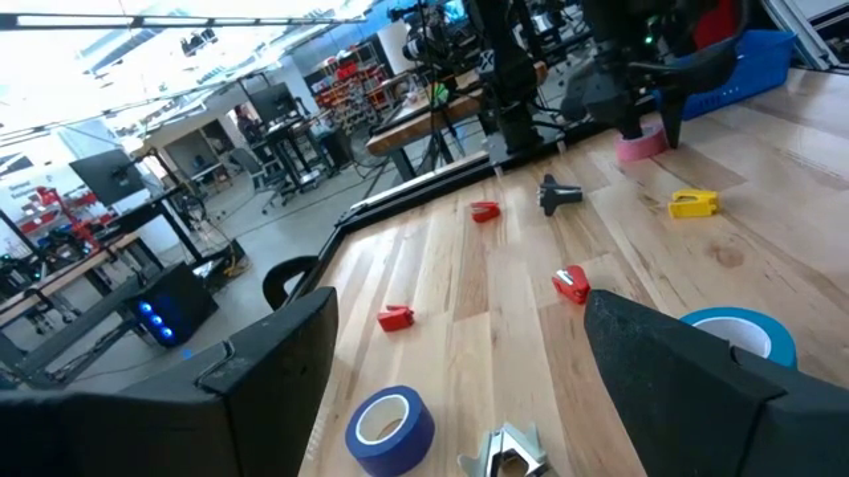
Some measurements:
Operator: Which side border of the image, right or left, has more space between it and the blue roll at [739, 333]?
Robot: left
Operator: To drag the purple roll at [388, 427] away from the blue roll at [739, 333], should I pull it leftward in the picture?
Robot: yes
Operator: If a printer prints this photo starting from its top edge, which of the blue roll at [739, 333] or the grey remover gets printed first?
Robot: the blue roll
